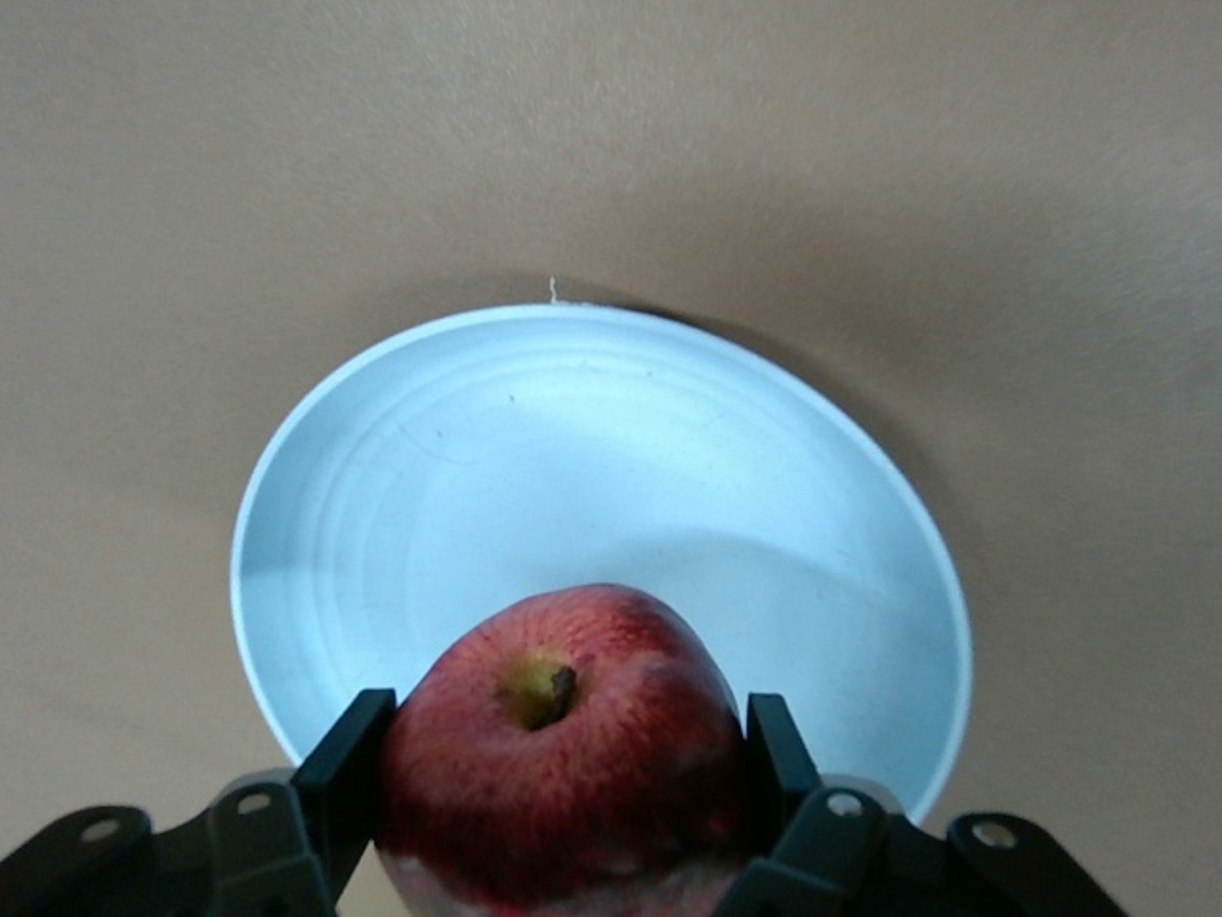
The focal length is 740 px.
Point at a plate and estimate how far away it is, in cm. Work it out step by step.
Location: (503, 453)
Opposite edges: (240, 514), (954, 580)
Size in the image = √((954 − 240)² + (580 − 514)²) = 717 px
Physical size ≈ 17.8 cm
Distance from the camera = focal length × physical size ÷ size in the image = 740 × 17.8 ÷ 717 = 18.4 cm
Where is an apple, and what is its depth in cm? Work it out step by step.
Location: (562, 765)
Opposite edges: (382, 750), (743, 750)
Size in the image = 743 − 382 = 361 px
Physical size ≈ 6.7 cm
Distance from the camera = focal length × physical size ÷ size in the image = 740 × 6.7 ÷ 361 = 13.7 cm
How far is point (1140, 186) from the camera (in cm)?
15.5
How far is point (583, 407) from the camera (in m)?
0.189
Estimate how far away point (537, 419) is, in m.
0.192
